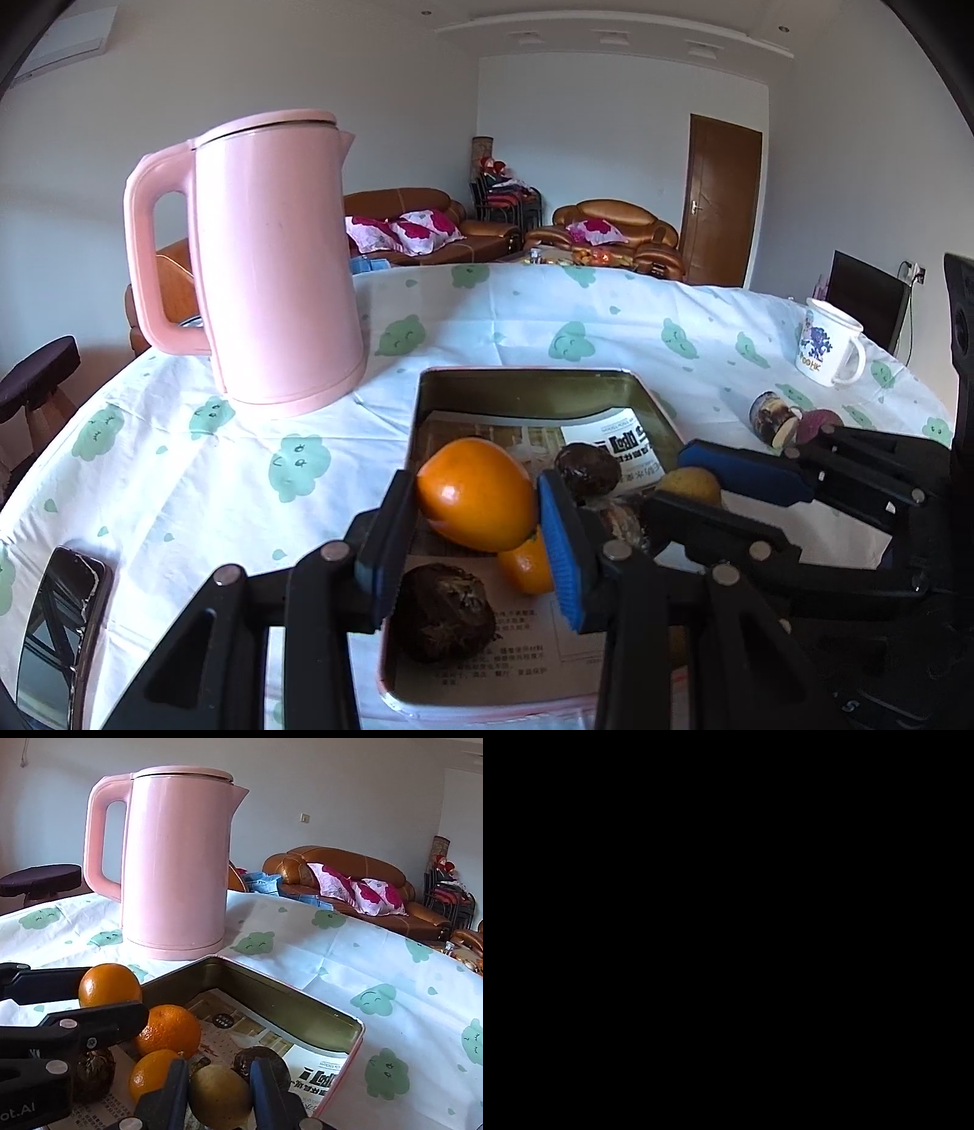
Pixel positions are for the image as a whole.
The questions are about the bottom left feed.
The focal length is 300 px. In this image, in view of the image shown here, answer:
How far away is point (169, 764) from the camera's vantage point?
83.06 inches

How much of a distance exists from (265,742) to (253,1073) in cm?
290.6

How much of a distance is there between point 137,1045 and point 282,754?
115.35 inches

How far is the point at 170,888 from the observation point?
33.2cm

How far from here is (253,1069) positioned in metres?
0.109

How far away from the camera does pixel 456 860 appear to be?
3454 millimetres

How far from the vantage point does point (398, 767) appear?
119.25 inches

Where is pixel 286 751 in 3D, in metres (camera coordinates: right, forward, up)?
(0.448, 2.462, 1.757)

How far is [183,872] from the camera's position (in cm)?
33.0

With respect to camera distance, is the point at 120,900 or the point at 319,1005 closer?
the point at 319,1005

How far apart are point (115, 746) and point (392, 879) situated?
3.052 metres

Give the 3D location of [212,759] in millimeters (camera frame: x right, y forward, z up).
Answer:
(-208, 2238, 1496)

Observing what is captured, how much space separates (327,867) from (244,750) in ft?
4.154

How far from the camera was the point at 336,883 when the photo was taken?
2.370 meters

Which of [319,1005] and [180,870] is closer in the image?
[319,1005]

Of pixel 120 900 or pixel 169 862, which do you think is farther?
pixel 120 900

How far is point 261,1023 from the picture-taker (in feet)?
0.838

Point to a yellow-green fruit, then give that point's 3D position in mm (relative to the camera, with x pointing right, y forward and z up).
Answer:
(221, 1097), at (-6, 96, -57)
